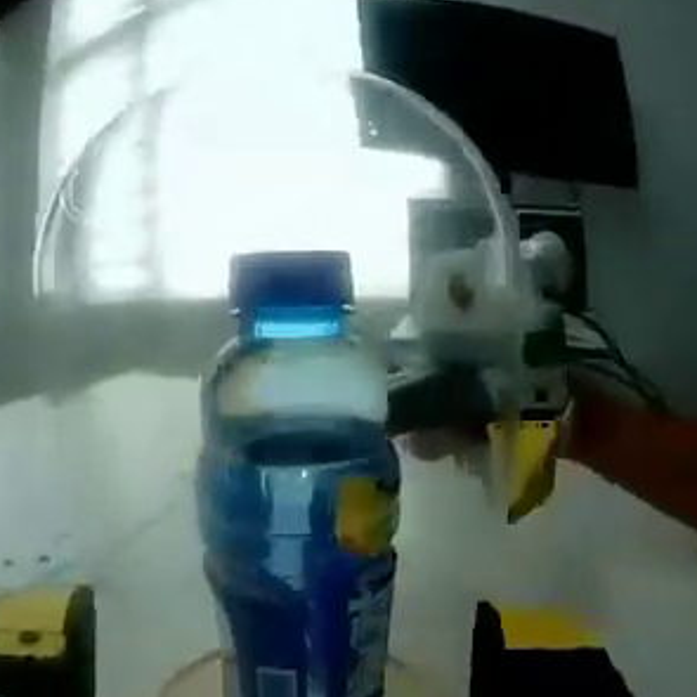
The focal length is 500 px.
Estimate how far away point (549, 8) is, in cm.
91.8
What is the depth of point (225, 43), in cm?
144.4
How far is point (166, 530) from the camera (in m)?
0.436
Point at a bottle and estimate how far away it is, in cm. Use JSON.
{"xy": [298, 471], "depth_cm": 14.1}
